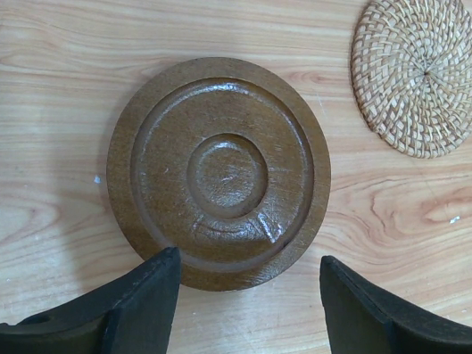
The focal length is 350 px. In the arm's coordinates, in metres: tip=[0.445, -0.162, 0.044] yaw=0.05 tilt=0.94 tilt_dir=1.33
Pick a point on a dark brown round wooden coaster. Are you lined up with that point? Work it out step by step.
Dark brown round wooden coaster: at (219, 167)
Going straight down, the gripper lands at: (234, 255)
Offset right in the image ≈ -0.009 m
Offset up in the image ≈ 0.041 m
Image right, in the arm's axes = (cos(yaw), sin(yaw)) = (cos(0.05), sin(0.05)) = (0.999, 0.050)
Image up, in the arm's axes = (-sin(yaw), cos(yaw)) = (-0.050, 0.999)
Move = offset right · image right + offset up · image up = -0.009 · (0.999, 0.050) + 0.041 · (-0.050, 0.999) = (-0.011, 0.041) m
Goal = tip + move = (0.445, -0.162) + (-0.011, 0.041) = (0.434, -0.121) m
Length of the move = √((-0.011)² + 0.041²) = 0.042 m
Lined up (within 0.02 m)? 0.042 ≥ 0.02, so no
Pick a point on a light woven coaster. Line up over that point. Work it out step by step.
Light woven coaster: at (418, 58)
Going straight down, the gripper lands at: (234, 255)
Offset right in the image ≈ 0.116 m
Offset up in the image ≈ 0.119 m
Image right, in the arm's axes = (cos(yaw), sin(yaw)) = (cos(0.05), sin(0.05)) = (0.999, 0.050)
Image up, in the arm's axes = (-sin(yaw), cos(yaw)) = (-0.050, 0.999)
Move = offset right · image right + offset up · image up = 0.116 · (0.999, 0.050) + 0.119 · (-0.050, 0.999) = (0.110, 0.125) m
Goal = tip + move = (0.445, -0.162) + (0.110, 0.125) = (0.555, -0.037) m
Length of the move = √(0.110² + 0.125²) = 0.167 m
Lined up to begin with (within 0.02 m)? 0.167 ≥ 0.02, so no
